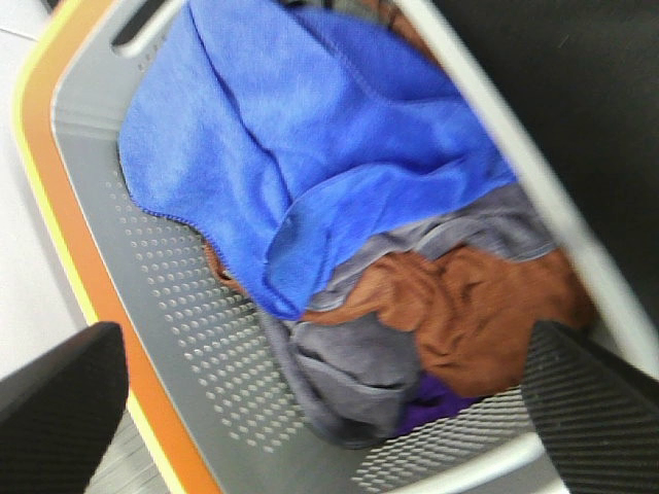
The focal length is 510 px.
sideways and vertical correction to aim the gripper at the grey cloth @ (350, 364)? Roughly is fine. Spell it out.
one inch right and six inches down
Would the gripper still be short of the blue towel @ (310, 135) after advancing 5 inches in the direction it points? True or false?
true
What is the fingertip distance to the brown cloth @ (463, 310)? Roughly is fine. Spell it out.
ten inches
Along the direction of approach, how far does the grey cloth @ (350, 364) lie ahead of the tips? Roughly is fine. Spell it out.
nine inches
